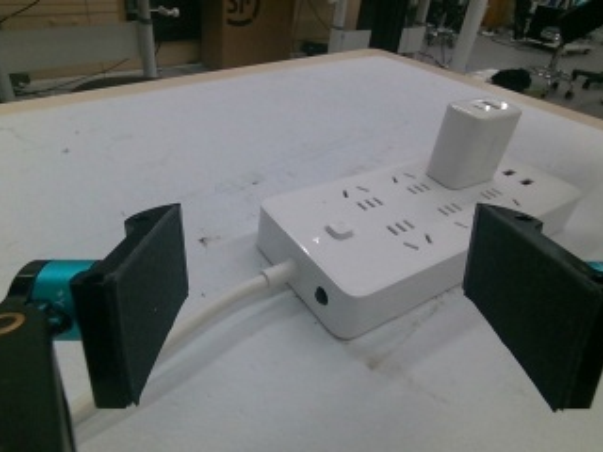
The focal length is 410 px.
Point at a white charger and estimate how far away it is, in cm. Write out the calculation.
Pixel: (479, 121)
Edges: (452, 189), (489, 98)
Span in the image = sqrt((489 - 452)^2 + (189 - 98)^2) = 98 px
Physical span ≈ 6.1 cm
Distance from the camera = focal length * physical span / span in the image = 410 * 6.1 / 98 = 25.5 cm
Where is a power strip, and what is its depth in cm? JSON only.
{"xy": [372, 230], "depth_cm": 21.9}
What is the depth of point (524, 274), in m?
0.084
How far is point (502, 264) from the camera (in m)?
0.092
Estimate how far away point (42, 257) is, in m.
0.219
